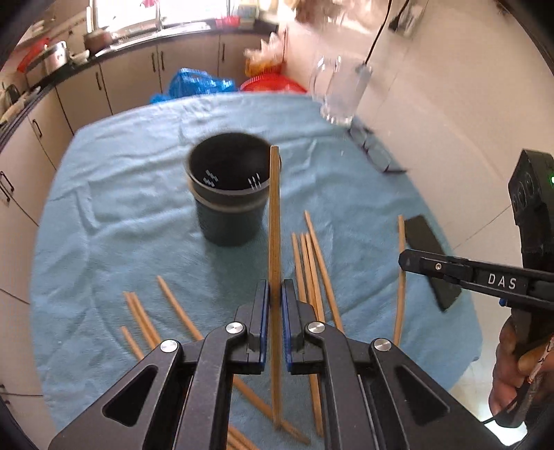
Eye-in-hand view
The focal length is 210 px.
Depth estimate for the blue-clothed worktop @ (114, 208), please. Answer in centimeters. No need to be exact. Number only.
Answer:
23
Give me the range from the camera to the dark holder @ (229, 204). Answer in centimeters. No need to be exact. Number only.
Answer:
18
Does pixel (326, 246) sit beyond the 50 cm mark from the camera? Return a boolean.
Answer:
false
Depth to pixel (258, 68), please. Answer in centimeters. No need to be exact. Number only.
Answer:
88
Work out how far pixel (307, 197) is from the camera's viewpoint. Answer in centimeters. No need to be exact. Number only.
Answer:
30
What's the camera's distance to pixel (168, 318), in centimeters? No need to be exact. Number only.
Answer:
19
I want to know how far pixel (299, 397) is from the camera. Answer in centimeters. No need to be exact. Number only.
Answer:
17
